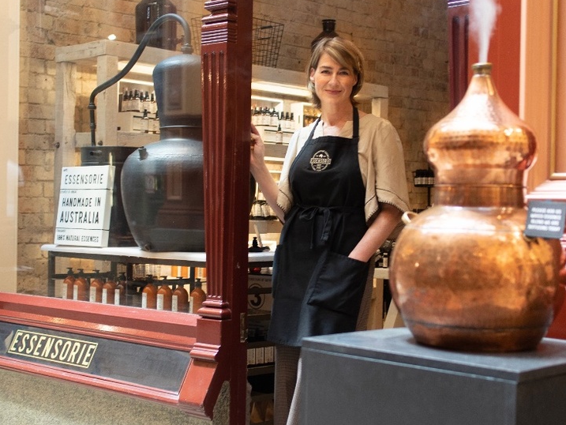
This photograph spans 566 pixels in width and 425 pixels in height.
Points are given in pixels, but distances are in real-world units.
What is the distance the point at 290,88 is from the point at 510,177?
4.04 metres

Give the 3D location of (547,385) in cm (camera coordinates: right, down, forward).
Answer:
(35, 23, 114)

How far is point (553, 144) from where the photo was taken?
1.65 meters

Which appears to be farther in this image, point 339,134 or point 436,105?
point 436,105

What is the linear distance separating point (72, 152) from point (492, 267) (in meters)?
2.64

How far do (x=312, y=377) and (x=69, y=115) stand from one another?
2.49 meters

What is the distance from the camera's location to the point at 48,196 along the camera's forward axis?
3.67 m

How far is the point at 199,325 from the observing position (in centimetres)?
267

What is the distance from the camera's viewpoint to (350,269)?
2490mm

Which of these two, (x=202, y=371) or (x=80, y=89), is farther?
(x=80, y=89)

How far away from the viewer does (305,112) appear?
18.2ft

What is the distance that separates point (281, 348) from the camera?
8.51 feet

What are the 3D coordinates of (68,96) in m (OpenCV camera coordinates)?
(-0.89, -0.48, 3.56)

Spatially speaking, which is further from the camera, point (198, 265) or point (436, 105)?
point (436, 105)

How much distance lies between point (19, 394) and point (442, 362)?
2.62 metres

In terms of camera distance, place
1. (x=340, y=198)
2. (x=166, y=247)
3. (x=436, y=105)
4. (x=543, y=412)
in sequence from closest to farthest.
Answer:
(x=543, y=412) < (x=340, y=198) < (x=166, y=247) < (x=436, y=105)

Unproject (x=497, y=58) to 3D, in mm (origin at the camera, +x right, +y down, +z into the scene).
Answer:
(424, -303, 1708)

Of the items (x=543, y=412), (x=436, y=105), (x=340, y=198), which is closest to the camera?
(x=543, y=412)

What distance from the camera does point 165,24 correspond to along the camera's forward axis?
10.3 ft

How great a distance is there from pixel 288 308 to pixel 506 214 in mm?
1371

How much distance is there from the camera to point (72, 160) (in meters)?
3.54

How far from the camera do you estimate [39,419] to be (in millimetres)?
3299

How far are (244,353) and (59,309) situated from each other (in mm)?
992
